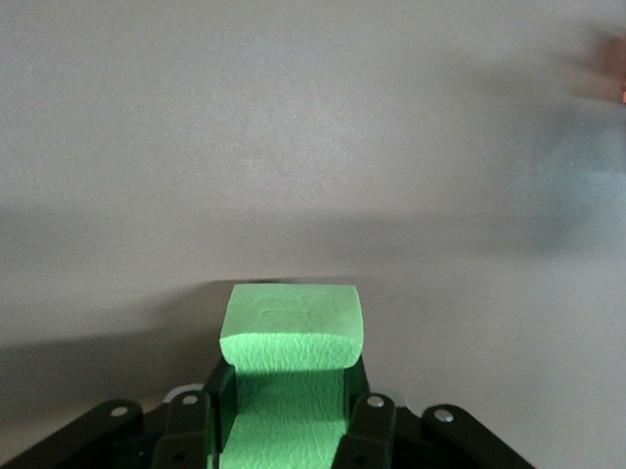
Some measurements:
1. Find the real distance, not the image one, between point 111,333 and point 216,201. [inches]
Best guess: 3.4 inches.
2. What depth does the camera see point 111,333 at, in inches?
7.6 inches, roughly.
3. Depth of point 323,101 from the viewer, in inches?
Around 8.7 inches.
